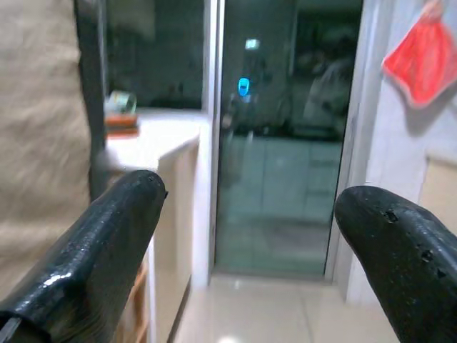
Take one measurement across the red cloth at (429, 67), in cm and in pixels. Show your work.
Physical size ~ 20.5 cm
Edge pixels: (405, 37), (446, 87)
Size in pixels = sqrt((446 - 405)**2 + (87 - 37)**2) = 65 px
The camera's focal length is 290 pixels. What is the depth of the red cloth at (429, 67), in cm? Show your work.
Distance from the camera = focal length * physical size / size in pixels = 290 * 20.5 / 65 = 91.5 cm
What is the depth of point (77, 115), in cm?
48.2
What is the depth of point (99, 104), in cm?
55.4
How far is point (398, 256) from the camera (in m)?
0.071
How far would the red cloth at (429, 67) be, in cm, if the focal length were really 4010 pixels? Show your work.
Distance from the camera = focal length * physical size / size in pixels = 4010 * 20.5 / 65 = 1264.7 cm
